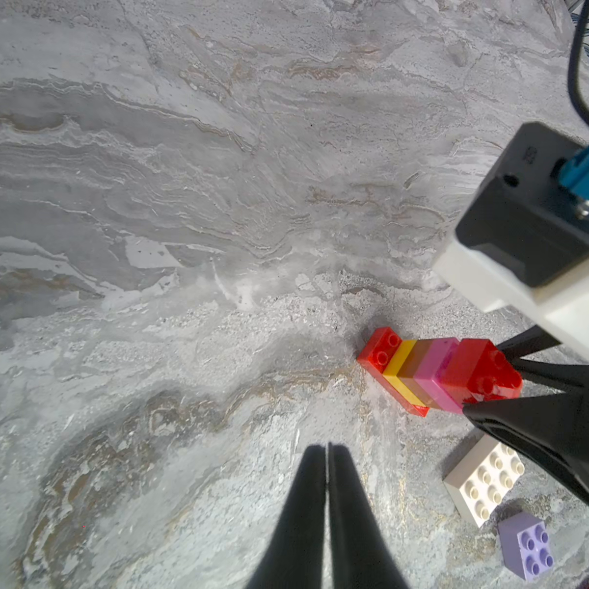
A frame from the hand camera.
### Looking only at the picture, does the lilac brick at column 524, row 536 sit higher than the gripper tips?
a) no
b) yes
a

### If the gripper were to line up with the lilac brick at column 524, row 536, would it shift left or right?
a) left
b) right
b

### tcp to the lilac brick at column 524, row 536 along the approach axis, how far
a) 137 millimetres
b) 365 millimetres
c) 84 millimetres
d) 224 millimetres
c

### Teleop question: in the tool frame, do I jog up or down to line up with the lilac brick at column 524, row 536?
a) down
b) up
a

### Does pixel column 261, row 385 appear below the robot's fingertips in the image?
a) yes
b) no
b

